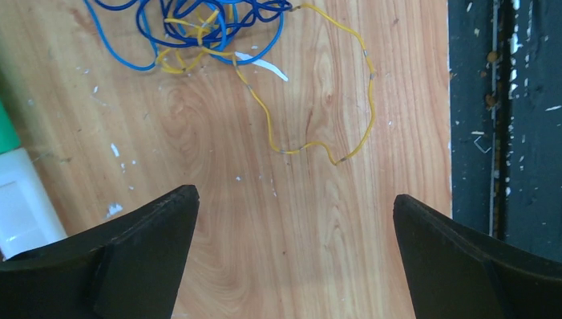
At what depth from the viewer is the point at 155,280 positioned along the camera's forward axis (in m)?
0.111

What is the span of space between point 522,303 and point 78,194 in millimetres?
245

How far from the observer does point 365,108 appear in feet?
0.693

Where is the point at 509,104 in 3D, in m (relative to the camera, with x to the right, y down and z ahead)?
(0.145, -0.035, 0.212)

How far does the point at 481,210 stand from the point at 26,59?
31.4 cm

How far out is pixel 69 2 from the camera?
0.192 meters

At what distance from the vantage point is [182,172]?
0.226 meters

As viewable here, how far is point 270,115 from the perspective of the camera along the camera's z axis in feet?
0.698

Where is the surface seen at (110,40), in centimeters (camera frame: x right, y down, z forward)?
(-9.7, -6.8, 19.9)

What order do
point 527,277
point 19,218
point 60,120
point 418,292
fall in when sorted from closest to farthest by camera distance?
point 527,277
point 418,292
point 19,218
point 60,120

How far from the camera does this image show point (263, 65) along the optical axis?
0.203 metres

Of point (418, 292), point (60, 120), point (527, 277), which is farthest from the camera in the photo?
point (60, 120)

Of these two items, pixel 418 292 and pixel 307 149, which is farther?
pixel 307 149

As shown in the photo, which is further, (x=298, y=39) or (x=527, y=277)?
(x=298, y=39)

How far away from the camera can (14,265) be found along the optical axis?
6.4 cm

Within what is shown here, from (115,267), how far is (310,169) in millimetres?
152

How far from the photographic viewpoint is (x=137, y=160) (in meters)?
0.223

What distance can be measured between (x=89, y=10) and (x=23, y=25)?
38 millimetres

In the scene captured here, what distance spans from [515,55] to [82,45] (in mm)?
255

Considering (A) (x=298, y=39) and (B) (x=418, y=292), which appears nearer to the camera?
(B) (x=418, y=292)

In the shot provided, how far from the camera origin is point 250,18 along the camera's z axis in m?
0.194

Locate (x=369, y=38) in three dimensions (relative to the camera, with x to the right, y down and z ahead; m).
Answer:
(0.052, -0.070, 0.197)

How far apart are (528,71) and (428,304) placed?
0.174 metres
